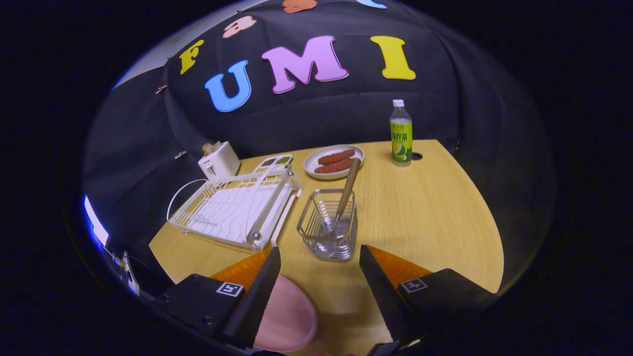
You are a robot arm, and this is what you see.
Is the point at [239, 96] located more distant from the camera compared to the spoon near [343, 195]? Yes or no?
yes
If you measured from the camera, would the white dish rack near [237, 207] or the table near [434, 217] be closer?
Should be the table.
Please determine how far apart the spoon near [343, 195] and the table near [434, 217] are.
I get 7.7 in.
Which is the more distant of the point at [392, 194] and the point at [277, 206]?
The more distant is the point at [277, 206].
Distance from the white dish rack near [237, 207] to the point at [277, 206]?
They're about 6.8 in apart.
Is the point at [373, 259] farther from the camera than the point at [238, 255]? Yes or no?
no
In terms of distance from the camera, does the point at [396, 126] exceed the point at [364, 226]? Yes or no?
yes
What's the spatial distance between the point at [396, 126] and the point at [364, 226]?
~11.5 in
